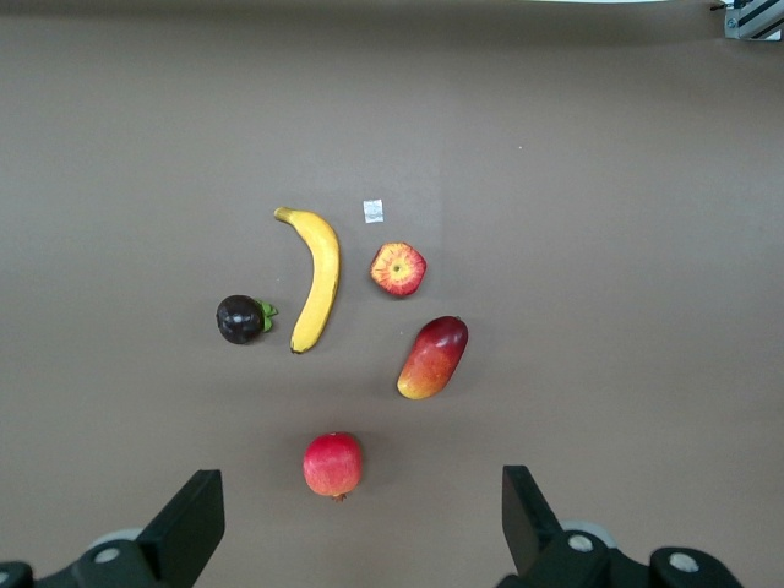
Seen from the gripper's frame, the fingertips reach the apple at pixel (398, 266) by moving 0.01 m right, 0.07 m up and 0.43 m forward.
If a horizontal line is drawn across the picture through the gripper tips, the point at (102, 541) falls below it.
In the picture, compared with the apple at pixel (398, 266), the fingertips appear lower.
